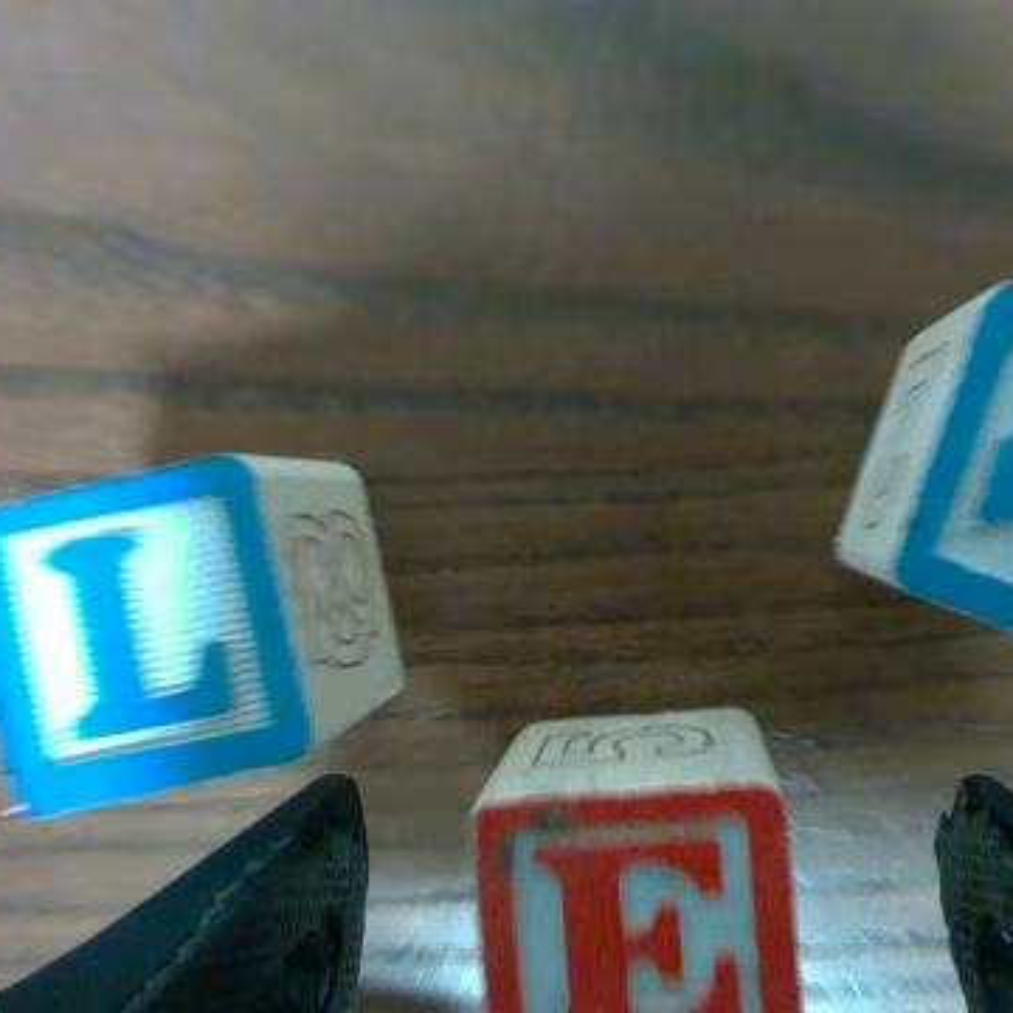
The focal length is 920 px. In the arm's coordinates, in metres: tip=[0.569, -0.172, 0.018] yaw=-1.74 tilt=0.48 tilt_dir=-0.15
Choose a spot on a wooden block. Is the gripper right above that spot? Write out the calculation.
Wooden block: pixel (628, 820)
Where the gripper would land: (636, 831)
Error right in the picture ≈ -0.001 m
Error up in the picture ≈ 0.005 m
Picture right, in the arm's axes = (cos(yaw), sin(yaw)) = (cos(-1.74), sin(-1.74)) = (-0.168, -0.986)
Picture up, in the arm's axes = (-sin(yaw), cos(yaw)) = (0.986, -0.168)
Move = error right × picture right + error up × picture up = -0.001 × (-0.168, -0.986) + 0.005 × (0.986, -0.168) = (0.005, 0.000) m
Goal = tip + move = (0.569, -0.172) + (0.005, 0.000) = (0.574, -0.172) m
Length of the move = √(0.005² + 0.000²) = 0.005 m
Lined up (within 0.02 m)? 0.005 < 0.02, so yes
